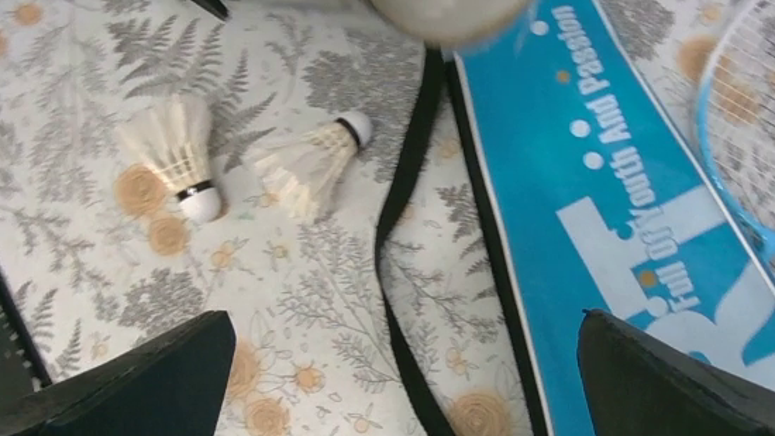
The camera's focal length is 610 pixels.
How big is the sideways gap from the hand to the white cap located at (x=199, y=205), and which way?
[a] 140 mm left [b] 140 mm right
a
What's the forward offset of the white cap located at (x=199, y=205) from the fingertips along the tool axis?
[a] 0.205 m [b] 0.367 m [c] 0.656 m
a
